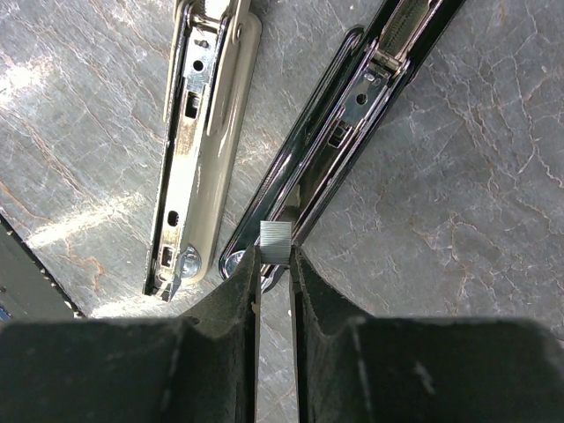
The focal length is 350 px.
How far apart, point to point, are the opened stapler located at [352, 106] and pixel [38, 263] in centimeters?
22.9
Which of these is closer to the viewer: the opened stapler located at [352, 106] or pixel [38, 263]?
opened stapler located at [352, 106]
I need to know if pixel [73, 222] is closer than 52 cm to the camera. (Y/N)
Y.
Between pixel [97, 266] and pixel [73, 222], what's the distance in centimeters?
3.4
